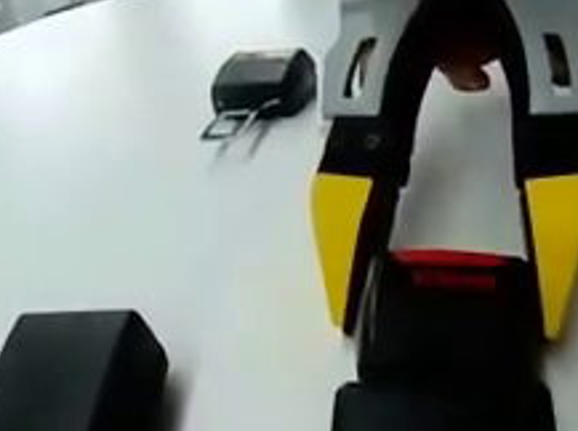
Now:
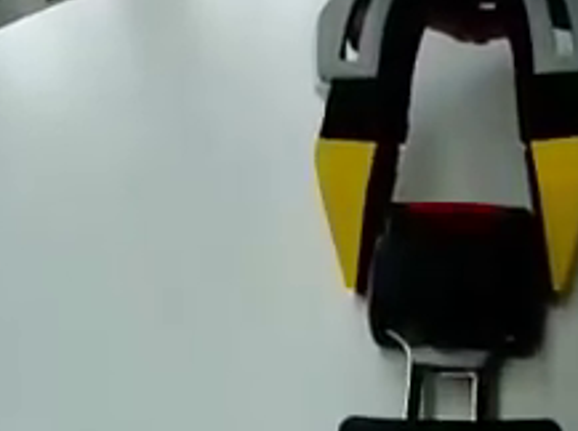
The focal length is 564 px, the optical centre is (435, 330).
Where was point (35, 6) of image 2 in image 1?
[27, 20]
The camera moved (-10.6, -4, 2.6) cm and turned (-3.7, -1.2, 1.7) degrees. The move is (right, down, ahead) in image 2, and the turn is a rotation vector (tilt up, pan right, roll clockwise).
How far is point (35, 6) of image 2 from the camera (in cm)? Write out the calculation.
In image 1: (27, 20)
Lens distortion: too large to triangulate
Depth ≈ 291.5 cm
